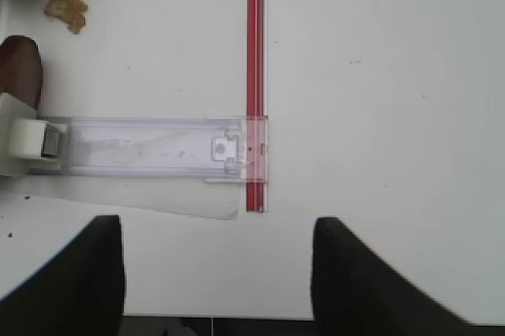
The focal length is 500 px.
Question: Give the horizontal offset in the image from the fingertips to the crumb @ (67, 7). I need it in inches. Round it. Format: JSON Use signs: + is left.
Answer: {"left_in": 4}

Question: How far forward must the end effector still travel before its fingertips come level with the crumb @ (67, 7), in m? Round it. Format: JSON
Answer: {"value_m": 0.21}

